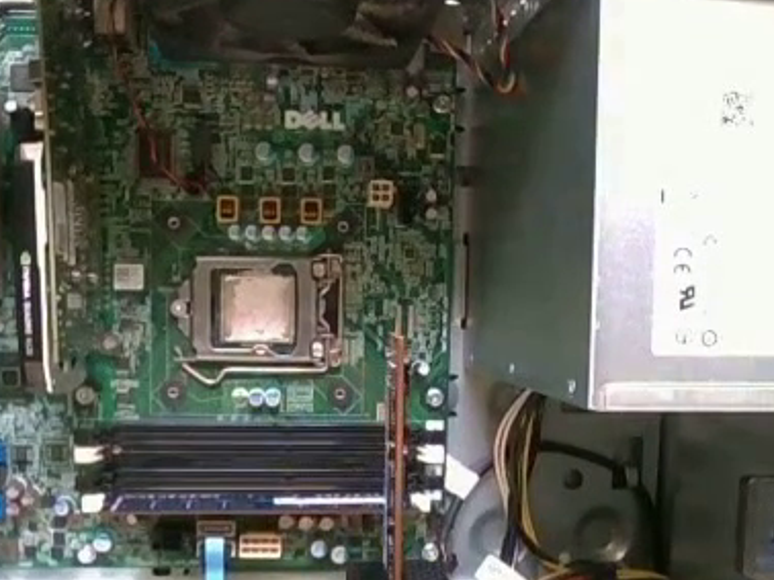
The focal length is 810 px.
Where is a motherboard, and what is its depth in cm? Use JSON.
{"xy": [168, 265], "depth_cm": 36.0}
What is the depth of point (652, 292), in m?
0.230
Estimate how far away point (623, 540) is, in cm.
39.8
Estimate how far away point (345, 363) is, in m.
0.369
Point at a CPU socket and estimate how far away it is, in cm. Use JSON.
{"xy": [254, 312], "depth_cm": 36.0}
